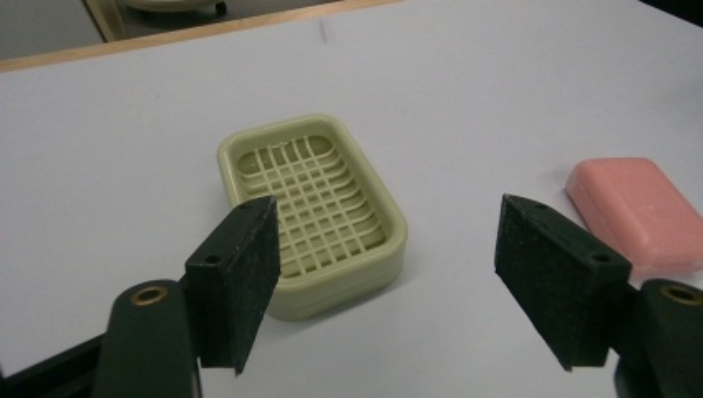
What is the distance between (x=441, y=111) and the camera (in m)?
0.307

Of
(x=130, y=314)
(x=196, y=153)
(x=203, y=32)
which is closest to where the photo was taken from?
(x=130, y=314)

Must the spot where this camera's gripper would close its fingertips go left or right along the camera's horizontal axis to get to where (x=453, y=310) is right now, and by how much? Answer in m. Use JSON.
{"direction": "right", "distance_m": 0.046}

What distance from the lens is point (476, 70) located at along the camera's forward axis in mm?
350

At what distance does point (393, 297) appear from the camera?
0.655ft

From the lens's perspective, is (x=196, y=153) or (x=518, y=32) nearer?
(x=196, y=153)

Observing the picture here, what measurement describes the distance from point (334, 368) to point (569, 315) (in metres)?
0.129

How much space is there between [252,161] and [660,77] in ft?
1.312

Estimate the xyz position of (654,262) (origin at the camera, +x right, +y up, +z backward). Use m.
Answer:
(0.164, -0.034, -0.194)

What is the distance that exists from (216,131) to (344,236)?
0.147 metres

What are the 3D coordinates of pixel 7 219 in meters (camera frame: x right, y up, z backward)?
(-0.216, -0.013, -0.225)

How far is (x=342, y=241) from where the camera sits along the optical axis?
20.2 cm

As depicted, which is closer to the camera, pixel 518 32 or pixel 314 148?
pixel 314 148

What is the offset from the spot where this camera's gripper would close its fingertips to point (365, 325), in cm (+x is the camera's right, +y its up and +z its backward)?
(-0.2, -5.9, -7.5)

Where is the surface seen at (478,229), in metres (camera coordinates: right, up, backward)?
(0.081, -0.019, -0.230)

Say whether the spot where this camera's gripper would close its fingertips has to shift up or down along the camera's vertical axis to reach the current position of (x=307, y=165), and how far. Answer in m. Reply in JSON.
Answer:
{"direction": "up", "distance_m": 0.031}

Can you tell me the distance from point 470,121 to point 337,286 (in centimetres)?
19.3

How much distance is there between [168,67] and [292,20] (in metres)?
0.150

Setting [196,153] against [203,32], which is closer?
[196,153]

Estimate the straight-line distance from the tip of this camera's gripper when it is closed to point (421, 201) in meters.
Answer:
0.136

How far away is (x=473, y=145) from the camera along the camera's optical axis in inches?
11.10

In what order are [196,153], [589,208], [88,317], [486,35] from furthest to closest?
1. [486,35]
2. [196,153]
3. [589,208]
4. [88,317]

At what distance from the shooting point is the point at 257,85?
0.325 m

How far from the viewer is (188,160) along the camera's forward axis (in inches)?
10.35

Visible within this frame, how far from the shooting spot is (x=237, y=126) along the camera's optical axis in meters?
0.288

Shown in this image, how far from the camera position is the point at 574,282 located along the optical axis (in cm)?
7.1

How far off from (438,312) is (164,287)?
0.517ft
